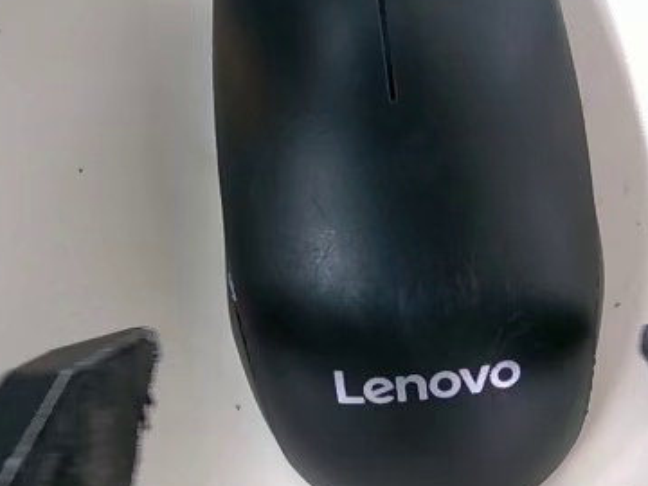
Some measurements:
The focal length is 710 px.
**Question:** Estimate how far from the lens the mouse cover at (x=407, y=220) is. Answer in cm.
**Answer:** 10.6 cm.

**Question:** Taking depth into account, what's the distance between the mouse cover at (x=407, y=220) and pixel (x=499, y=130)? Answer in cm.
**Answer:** 2.1 cm.

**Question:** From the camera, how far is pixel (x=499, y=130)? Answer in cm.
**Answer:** 11.2 cm.

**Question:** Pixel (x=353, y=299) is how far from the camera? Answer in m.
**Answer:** 0.104 m.

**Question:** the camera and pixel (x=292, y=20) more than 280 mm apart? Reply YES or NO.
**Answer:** NO.

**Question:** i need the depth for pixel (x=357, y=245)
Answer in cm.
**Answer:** 10.6 cm.

